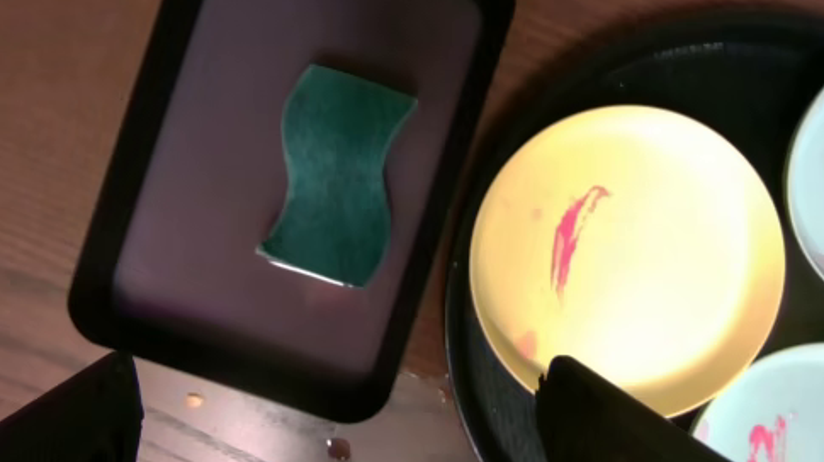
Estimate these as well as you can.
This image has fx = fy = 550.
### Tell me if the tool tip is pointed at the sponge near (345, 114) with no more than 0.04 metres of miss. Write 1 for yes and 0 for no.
1

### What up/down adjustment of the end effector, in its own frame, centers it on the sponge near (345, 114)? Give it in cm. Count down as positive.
3

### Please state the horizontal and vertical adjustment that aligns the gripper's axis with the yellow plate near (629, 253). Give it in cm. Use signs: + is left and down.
[-18, 11]

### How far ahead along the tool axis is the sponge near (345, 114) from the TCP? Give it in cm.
23

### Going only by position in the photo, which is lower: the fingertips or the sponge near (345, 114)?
the fingertips

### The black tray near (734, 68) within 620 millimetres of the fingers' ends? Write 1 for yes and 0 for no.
1

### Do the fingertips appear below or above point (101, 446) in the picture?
above

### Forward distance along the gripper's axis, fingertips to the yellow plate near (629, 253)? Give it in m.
0.22

